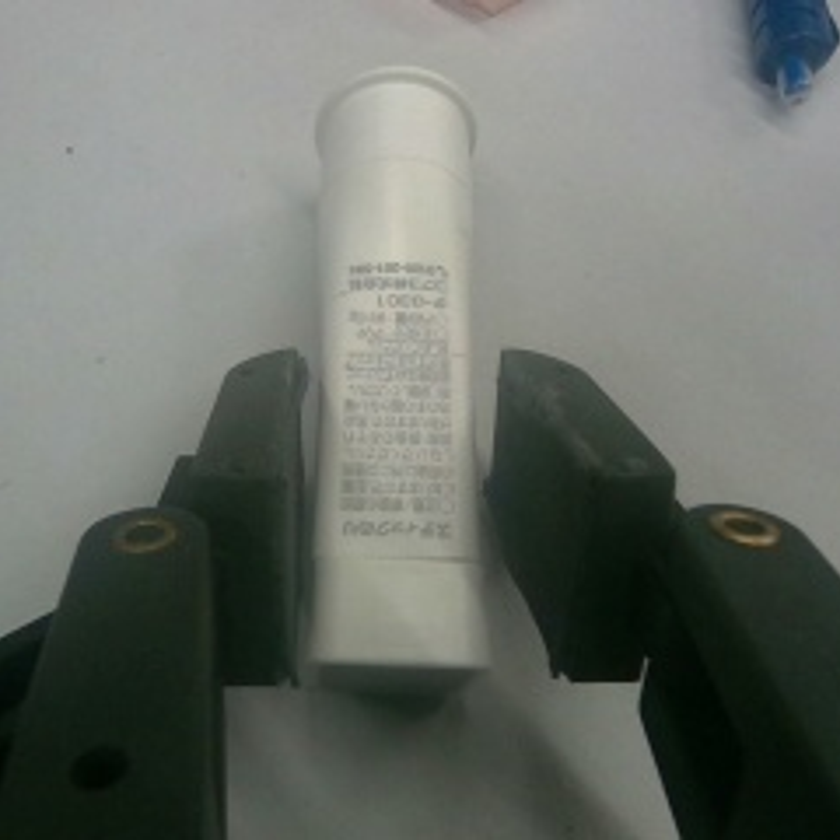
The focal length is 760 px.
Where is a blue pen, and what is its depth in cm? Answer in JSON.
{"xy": [803, 47], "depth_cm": 15.2}
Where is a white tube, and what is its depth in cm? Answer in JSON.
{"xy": [400, 614], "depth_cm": 7.8}
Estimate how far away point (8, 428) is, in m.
0.114
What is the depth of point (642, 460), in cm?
7.1
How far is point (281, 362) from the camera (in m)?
0.093
